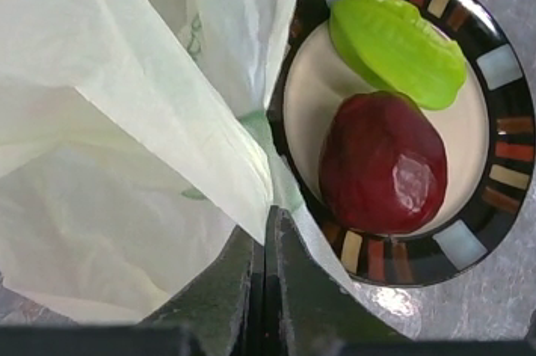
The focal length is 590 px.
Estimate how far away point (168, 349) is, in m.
0.037
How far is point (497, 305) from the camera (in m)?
0.425
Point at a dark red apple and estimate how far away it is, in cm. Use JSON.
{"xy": [382, 168], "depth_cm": 32.7}
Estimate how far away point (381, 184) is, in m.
0.327
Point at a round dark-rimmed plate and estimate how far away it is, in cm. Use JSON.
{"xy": [486, 130], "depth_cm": 42.5}
